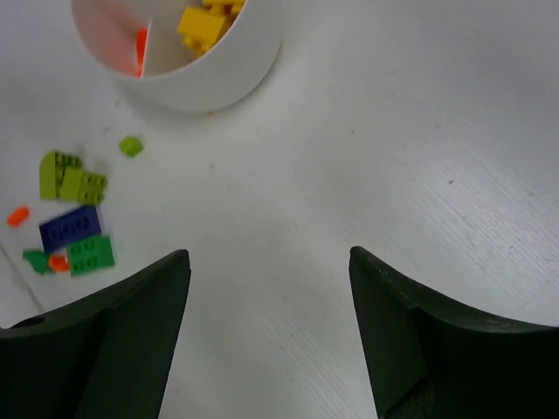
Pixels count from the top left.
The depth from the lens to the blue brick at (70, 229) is 0.34 m.
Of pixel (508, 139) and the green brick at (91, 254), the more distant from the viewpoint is the green brick at (91, 254).
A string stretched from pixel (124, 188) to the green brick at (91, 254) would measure 0.07 m.
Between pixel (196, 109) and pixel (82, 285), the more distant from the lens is pixel (82, 285).
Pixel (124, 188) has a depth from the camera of 0.34 m.
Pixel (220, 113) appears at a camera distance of 0.32 m.
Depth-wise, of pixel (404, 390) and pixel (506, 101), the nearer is pixel (404, 390).
